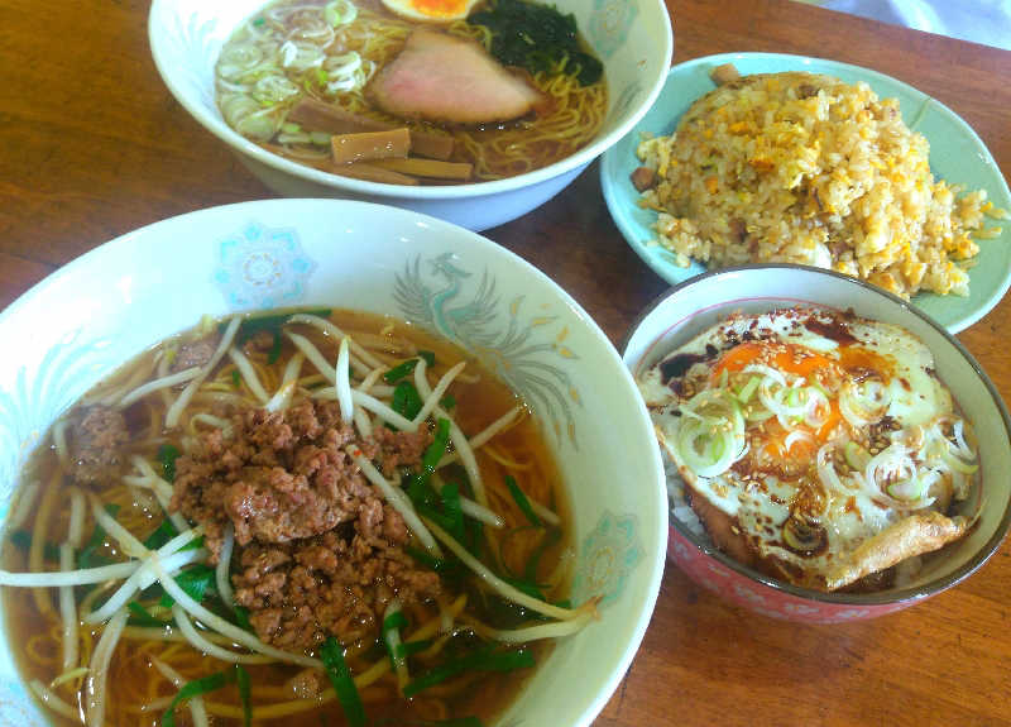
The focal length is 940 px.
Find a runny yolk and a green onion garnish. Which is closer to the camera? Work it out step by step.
Runny yolk: at (772, 358), depth ≈ 34.2 cm
Green onion garnish: at (472, 664), depth ≈ 27.4 cm
Depths: 27.4 < 34.2
Closer to the camera: green onion garnish
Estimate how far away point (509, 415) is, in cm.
32.1
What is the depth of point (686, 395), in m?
0.34
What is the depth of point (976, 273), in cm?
40.0
